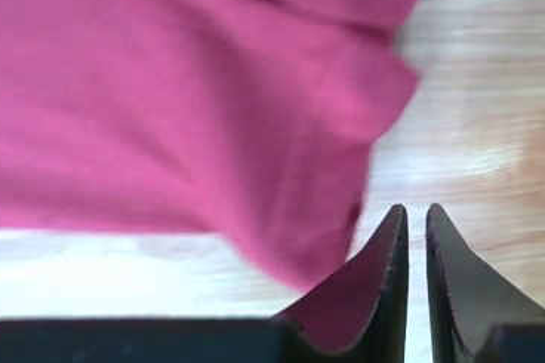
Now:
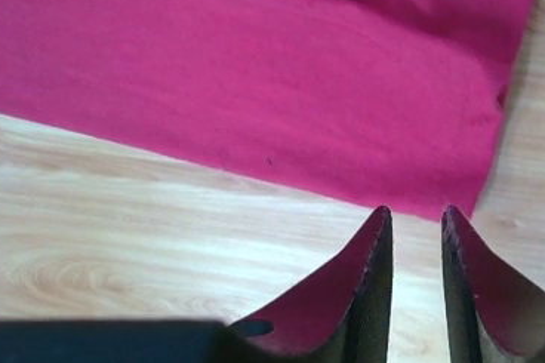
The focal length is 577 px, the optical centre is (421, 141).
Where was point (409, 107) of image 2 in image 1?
[148, 124]
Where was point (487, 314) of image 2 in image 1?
on the gripper
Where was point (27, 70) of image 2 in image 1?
out of view
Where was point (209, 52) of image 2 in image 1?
out of view
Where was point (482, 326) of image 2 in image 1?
on the gripper
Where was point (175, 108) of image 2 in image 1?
out of view
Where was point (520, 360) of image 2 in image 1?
on the gripper
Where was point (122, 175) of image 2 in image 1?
out of view
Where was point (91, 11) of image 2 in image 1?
out of view
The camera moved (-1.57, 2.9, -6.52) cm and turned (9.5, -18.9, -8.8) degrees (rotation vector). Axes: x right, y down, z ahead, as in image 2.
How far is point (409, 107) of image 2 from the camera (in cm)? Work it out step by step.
In image 1: (148, 124)
Lens distortion: small
Corrected for the turn = (148, 124) rotated by (-9.5, 18.9, 8.8) degrees = (353, 194)
Shift in y = 194 − 107 = 87 px
Pixels from centre = 194 − 141 = 53 px
Depth = (focal length × move down − pixels from centre × move ahead) / shift = (577 × 2.9 − 53 × (-6.52)) / 87 = (1673.3 − (-345.56)) / 87 = 2018.86 / 87 = 23.2 cm
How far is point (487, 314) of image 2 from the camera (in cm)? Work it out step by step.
In image 1: it moves with the camera, so can't triangulate
Estimated depth ≈ 7.9 cm
